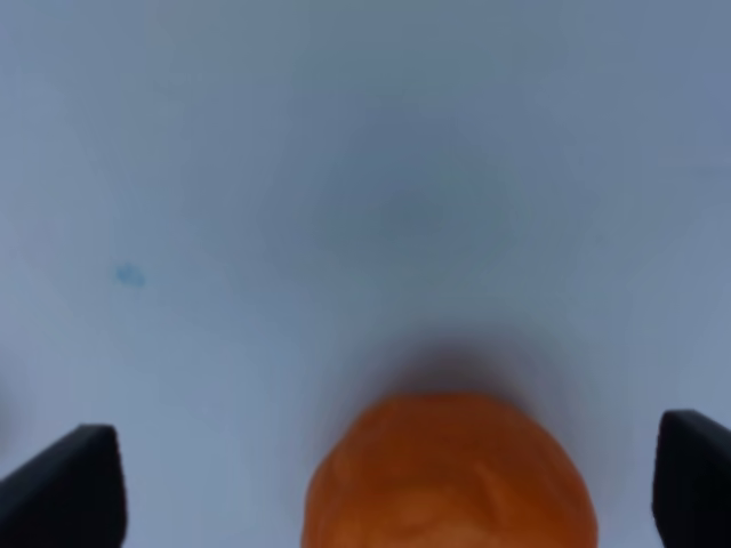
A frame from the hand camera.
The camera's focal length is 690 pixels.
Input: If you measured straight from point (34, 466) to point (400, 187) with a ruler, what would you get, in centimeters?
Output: Around 11.5 centimeters.
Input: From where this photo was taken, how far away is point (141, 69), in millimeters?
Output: That's 179 millimeters.
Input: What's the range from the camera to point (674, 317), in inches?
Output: The depth is 7.6 inches.
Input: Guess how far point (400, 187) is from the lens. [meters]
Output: Roughly 0.186 meters from the viewpoint.
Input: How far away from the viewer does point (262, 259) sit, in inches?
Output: Approximately 7.5 inches.
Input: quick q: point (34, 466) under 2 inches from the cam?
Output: nope
